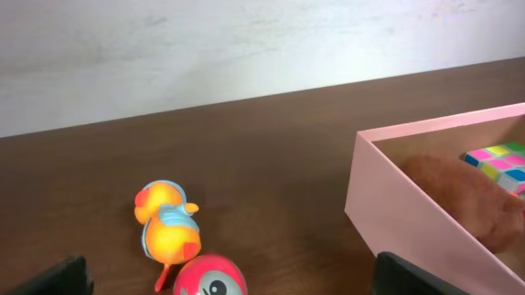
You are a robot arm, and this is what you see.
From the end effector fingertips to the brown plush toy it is 23.0 centimetres.
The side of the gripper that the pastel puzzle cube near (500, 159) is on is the right.
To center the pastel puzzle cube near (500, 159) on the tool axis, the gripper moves 26.1 centimetres to the right and 4.9 centimetres down.
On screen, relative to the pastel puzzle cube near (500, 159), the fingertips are lower.
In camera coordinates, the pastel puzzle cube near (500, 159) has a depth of 28.7 centimetres.
